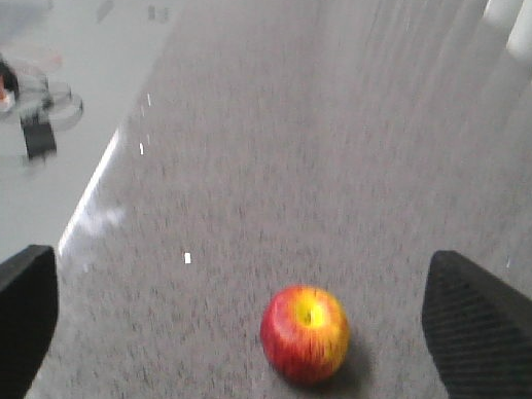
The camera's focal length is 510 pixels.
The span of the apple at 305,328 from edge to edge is 0.070 metres.
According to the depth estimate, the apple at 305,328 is 0.394 metres from the camera.
